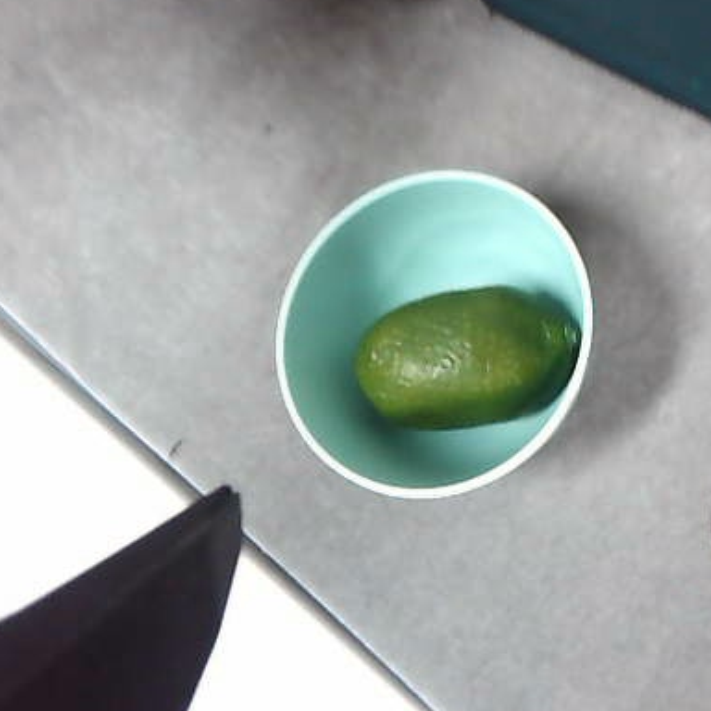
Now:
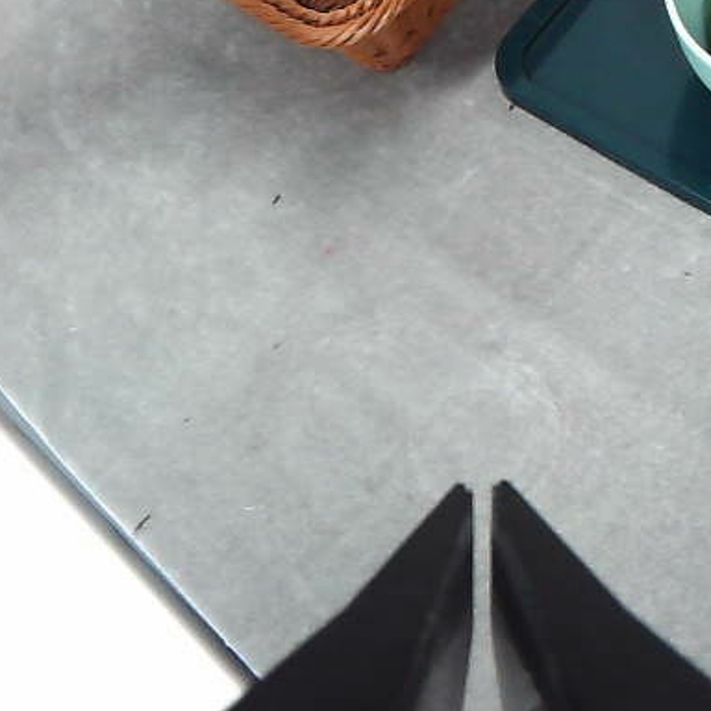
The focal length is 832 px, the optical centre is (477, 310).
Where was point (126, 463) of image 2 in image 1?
[154, 395]
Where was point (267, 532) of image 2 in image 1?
[289, 449]
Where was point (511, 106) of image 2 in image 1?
[491, 16]
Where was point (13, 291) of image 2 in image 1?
[30, 239]
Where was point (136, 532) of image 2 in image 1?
[169, 457]
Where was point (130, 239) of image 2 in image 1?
[133, 181]
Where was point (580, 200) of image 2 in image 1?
[564, 108]
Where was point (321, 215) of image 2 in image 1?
[312, 143]
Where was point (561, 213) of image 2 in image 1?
[546, 122]
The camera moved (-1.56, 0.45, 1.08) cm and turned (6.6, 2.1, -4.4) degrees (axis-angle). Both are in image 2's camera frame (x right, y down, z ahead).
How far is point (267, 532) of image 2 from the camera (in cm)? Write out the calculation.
Match in image 1: (289, 449)
Lens distortion: small
Corrected for the turn = (289, 449) rotated by (-6.6, -2.1, 4.4) degrees = (237, 535)
Disparity in x = 237 - 267 = -30 px
Pixels from centre = 237 - 477 = -240 px
Depth = (focal length * move right - pixels from centre * move ahead) / disparity = (832 * (-1.56) - (-240) * 1.08) / (-30) = (-1297.92 - (-259.2)) / (-30) = -1038.72 / (-30) = 34.6 cm
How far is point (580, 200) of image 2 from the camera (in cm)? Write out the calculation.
Match in image 1: (564, 108)
Lens distortion: small
Corrected for the turn = (564, 108) rotated by (-6.6, -2.1, 4.4) degrees = (543, 213)
Disparity in x = 543 - 580 = -37 px
Pixels from centre = 543 - 477 = 66 px
Depth = (focal length * move right - pixels from centre * move ahead) / disparity = (832 * (-1.56) - 66 * 1.08) / (-37) = (-1297.92 - 71.28) / (-37) = -1369.2 / (-37) = 37.0 cm
